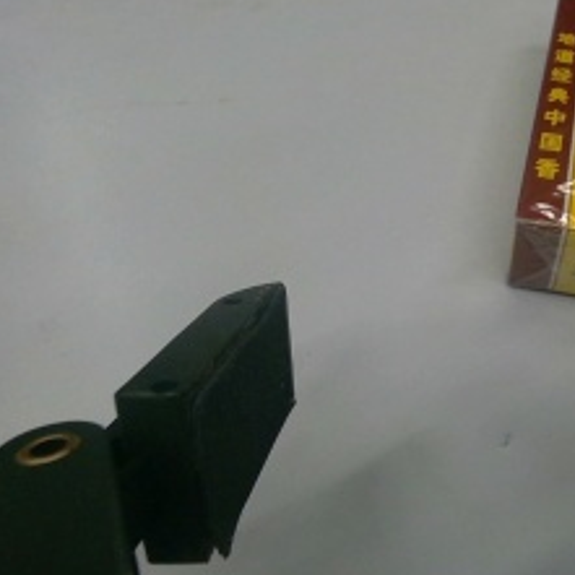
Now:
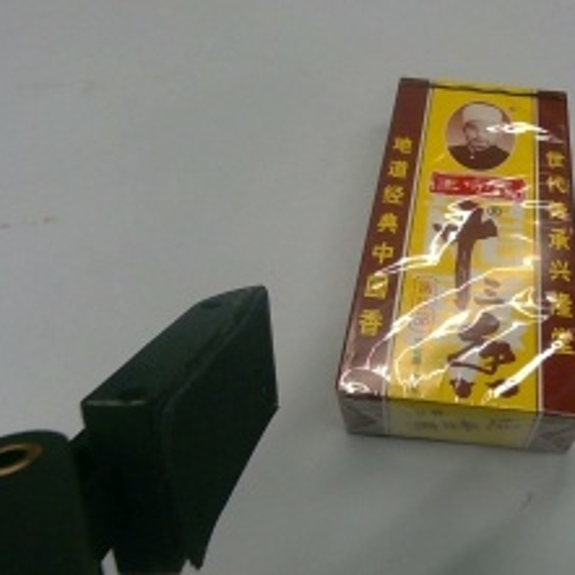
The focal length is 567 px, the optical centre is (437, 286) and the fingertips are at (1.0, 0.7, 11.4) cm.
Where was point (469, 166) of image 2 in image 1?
out of view
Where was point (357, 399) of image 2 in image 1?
[536, 229]
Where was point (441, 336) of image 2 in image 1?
out of view
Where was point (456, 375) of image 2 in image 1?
out of view
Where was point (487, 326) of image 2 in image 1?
out of view
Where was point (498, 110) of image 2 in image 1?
out of view
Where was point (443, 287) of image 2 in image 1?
out of view
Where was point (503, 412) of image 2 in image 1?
out of view
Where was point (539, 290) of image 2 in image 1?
out of view
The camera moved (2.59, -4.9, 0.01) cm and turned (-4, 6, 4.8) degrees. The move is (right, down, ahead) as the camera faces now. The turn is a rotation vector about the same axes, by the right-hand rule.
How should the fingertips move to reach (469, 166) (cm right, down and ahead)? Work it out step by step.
Match in image 1: out of view, so can't triangulate
Depth by eye ≈ 17.0 cm
Right of the camera = (x - centre x) · depth / focal length = (469 - 437) · 17.0 / 567 = 1.0 cm
Down from the camera = (y - centre y) · depth / focal length = (166 - 286) · 17.0 / 567 = -3.6 cm
From the fingertips = (right, down, depth) - fingertips = (1.0, -3.6, 17.0) - (1.0, 0.7, 11.4) = (0.0, -4.3, 5.6) cm
Between the fingers? no
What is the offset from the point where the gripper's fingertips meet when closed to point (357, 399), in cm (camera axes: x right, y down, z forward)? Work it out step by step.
Match in image 1: (536, 229)
Lens distortion: small
With the camera's turn undone = (536, 229) rotated by (4, -6, -4.8) degrees = (470, 184)
Parallax in y = 184 - 399 = -215 px
Pixels from centre = 184 - 286 = -102 px
Depth = (focal length · move down - pixels from centre · move ahead) / parallax = (567 · (-4.9) - (-102) · 0.01) / (-215) = (-2778.3 - (-1.02)) / (-215) = -2777.28 / (-215) = 12.9 cm
Right of the camera = (x - centre x) · depth / focal length = (357 - 437) · 12.9 / 567 = -1.8 cm
Down from the camera = (y - centre y) · depth / focal length = (399 - 286) · 12.9 / 567 = 2.6 cm
From the fingertips = (right, down, depth) - fingertips = (-1.8, 2.6, 12.9) - (1.0, 0.7, 11.4) = (-2.8, 1.9, 1.5) cm
Between the fingers? no
